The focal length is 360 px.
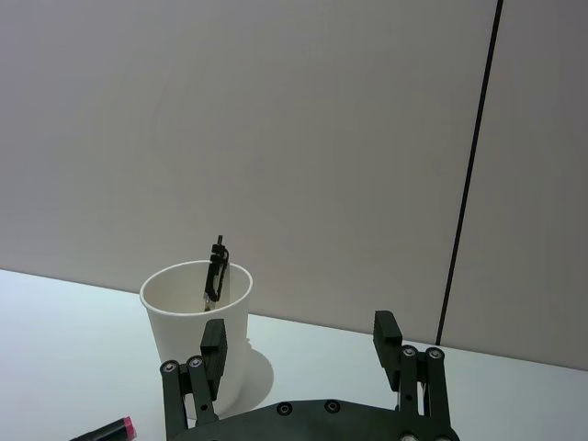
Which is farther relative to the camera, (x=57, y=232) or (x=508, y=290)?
(x=57, y=232)

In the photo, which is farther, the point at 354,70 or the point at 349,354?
the point at 349,354

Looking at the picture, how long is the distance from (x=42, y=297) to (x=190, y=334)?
0.34 m

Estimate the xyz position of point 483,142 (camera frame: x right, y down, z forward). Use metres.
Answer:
(0.169, -0.069, 0.316)

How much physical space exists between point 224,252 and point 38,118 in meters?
0.31

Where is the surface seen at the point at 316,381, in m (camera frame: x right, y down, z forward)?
(0.024, 0.157, 0.351)

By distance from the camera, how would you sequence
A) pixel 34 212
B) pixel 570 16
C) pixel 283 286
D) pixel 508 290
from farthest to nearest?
pixel 34 212, pixel 283 286, pixel 508 290, pixel 570 16

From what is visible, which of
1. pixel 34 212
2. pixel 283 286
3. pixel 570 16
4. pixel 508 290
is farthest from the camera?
pixel 34 212

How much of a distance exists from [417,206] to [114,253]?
0.39 metres

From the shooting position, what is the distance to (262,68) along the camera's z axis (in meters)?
0.35

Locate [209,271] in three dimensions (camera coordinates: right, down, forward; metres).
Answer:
(-0.073, 0.045, 0.320)

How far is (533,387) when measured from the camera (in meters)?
0.34

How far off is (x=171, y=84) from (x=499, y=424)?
0.45m

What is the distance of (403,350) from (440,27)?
27.2cm

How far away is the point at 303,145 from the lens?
1.187 ft

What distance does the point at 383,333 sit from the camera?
0.15 meters

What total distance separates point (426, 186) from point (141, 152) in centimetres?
31.5

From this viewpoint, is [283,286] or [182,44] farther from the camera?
[283,286]

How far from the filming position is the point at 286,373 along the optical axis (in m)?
0.36

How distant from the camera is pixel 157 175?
0.42 meters

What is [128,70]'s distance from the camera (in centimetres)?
38.5

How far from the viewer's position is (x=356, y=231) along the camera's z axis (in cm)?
37.8

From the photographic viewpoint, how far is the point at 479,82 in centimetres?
30.2
